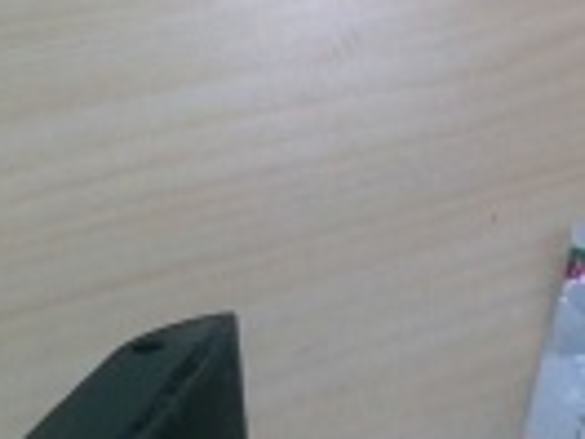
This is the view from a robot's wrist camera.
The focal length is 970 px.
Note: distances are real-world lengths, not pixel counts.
Euclidean pixel (139, 277)–pixel (268, 104): 6 cm
pixel (139, 277) depth from viewpoint: 20 cm
nearer of pixel (268, 104) and pixel (547, 427): pixel (547, 427)
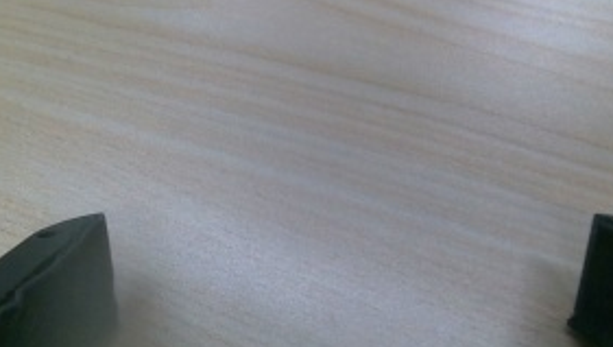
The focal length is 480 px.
Euclidean pixel (374, 291)–pixel (382, 162): 3 cm
pixel (59, 112) depth from viewpoint: 12 cm
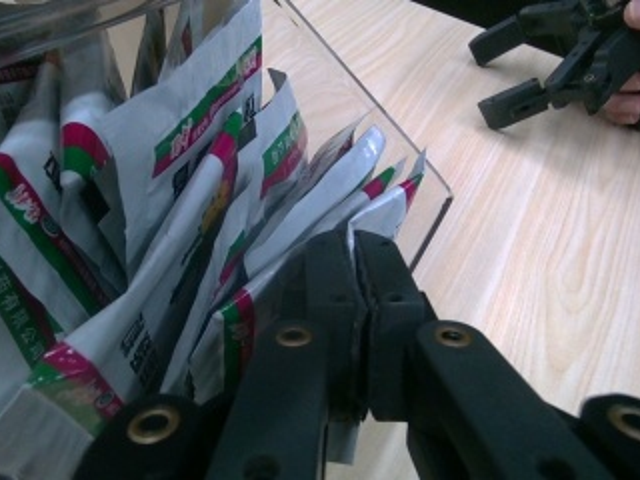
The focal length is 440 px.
Euclidean pixel (481, 39)–pixel (389, 331): 36 cm
pixel (405, 429) depth from viewpoint: 17 cm
